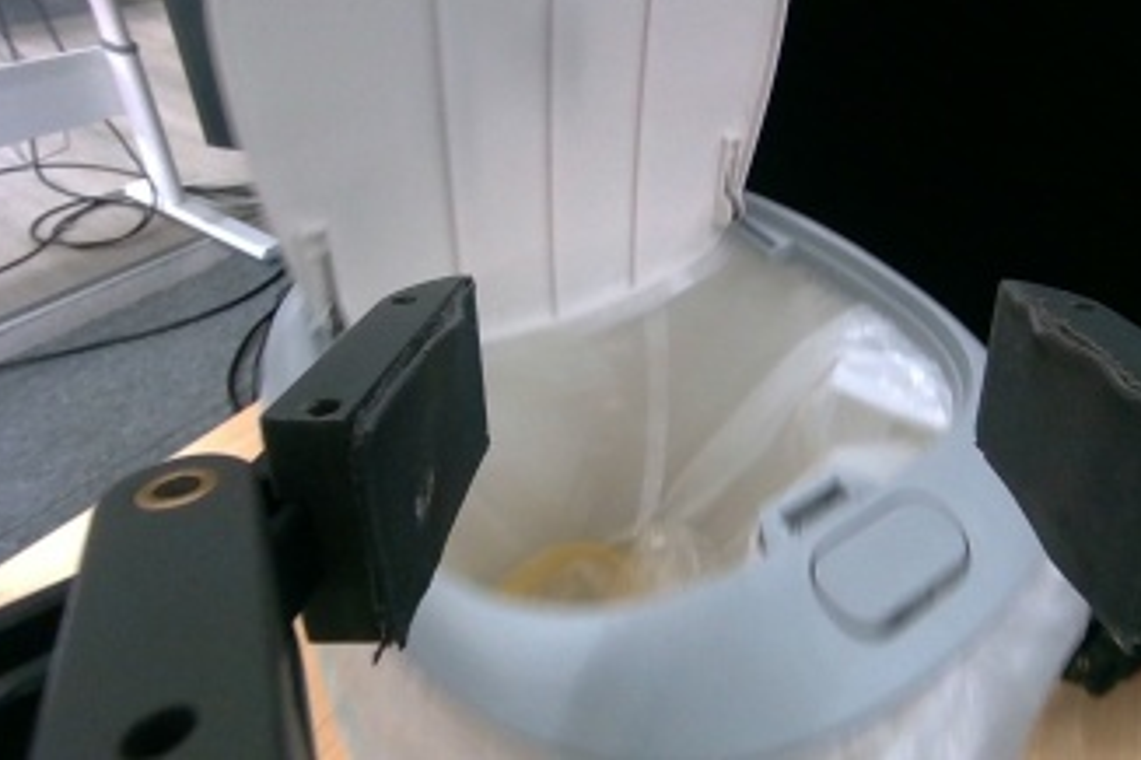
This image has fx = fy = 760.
Operator: Jaw opening for the grey push button? Use a full sentence.
Robot: The real-world width of the grey push button is close to 20 mm.
Operator: What is the distance between the camera and the grey push button? Use a full sentence.
Robot: Measured from the camera, the grey push button is 167 mm away.
